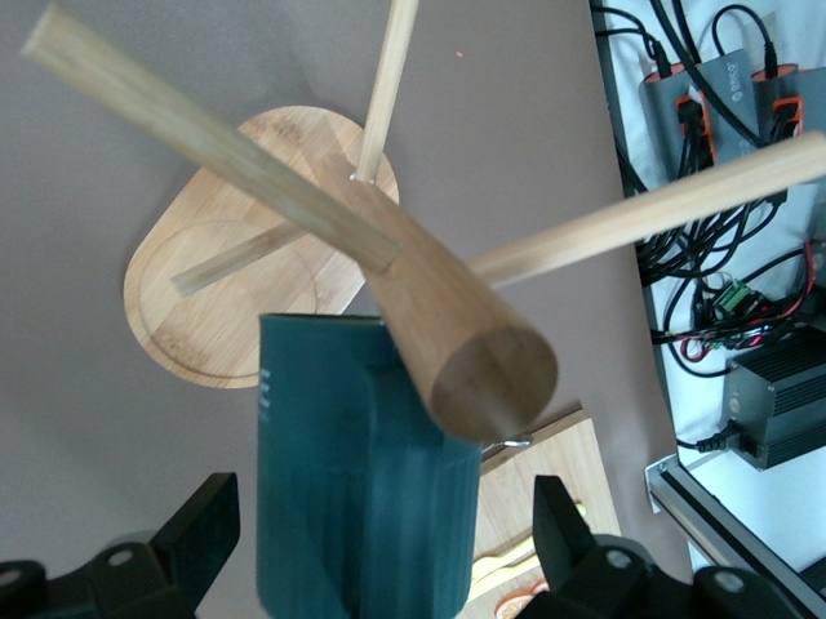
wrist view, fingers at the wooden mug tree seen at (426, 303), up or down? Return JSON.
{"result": "up"}

